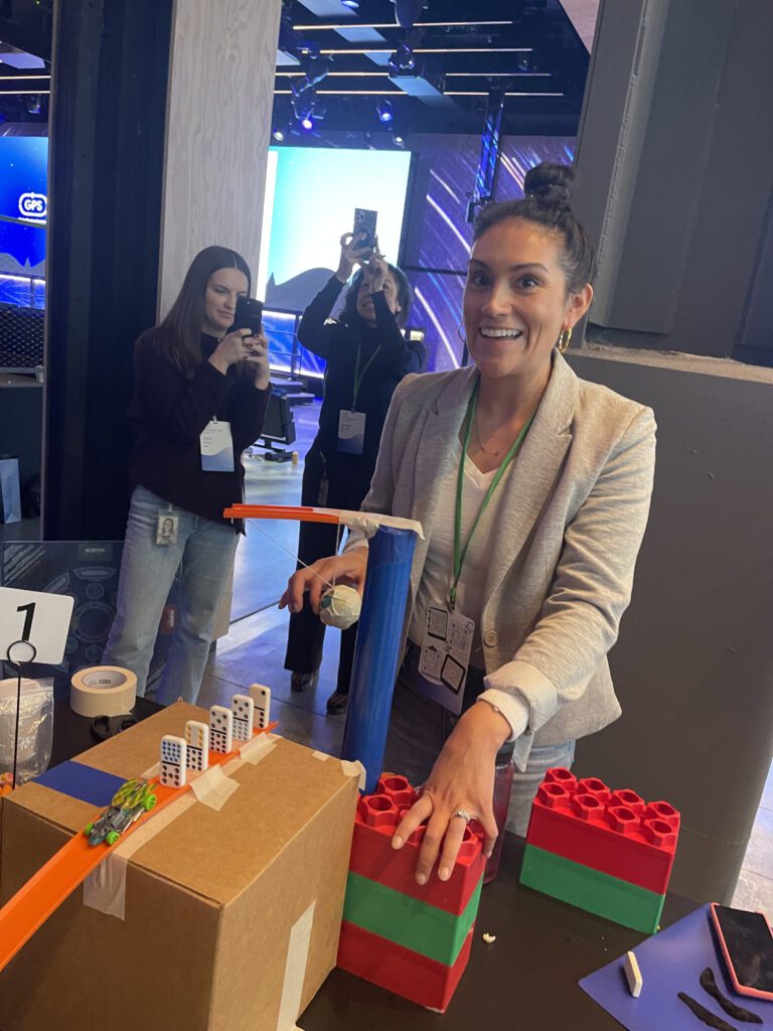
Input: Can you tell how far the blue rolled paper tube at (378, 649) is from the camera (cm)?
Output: roughly 112.5 cm
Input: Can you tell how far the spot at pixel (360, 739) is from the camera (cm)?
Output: roughly 114.4 cm
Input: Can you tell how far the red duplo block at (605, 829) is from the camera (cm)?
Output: roughly 110.9 cm
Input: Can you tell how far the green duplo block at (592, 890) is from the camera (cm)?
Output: roughly 114.3 cm
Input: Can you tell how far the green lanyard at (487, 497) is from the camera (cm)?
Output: roughly 138.0 cm
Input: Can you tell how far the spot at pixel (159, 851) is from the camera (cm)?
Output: roughly 90.1 cm
